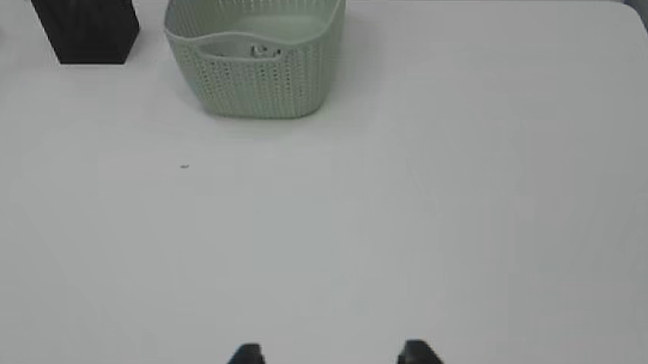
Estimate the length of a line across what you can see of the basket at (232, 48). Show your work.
True size ≈ 14.9 cm
Edge pixels: (170, 44), (339, 44)
Size in pixels = 339 - 170 = 169 px
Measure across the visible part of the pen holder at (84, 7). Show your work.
True size ≈ 9.6 cm
Edge pixels: (40, 17), (135, 17)
Size in pixels = 135 - 40 = 95 px
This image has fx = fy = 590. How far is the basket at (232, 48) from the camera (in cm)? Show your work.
Depth = focal length × true size / size in pixels = 590 × 14.9 / 169 = 52.0 cm
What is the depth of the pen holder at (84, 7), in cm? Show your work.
Depth = focal length × true size / size in pixels = 590 × 9.6 / 95 = 59.6 cm
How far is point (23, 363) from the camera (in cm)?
40.4
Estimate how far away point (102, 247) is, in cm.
46.7
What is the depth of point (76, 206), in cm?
49.4
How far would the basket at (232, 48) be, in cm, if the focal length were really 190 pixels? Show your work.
Depth = focal length × true size / size in pixels = 190 × 14.9 / 169 = 16.8 cm
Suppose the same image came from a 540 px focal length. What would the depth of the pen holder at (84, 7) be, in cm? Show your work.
Depth = focal length × true size / size in pixels = 540 × 9.6 / 95 = 54.6 cm
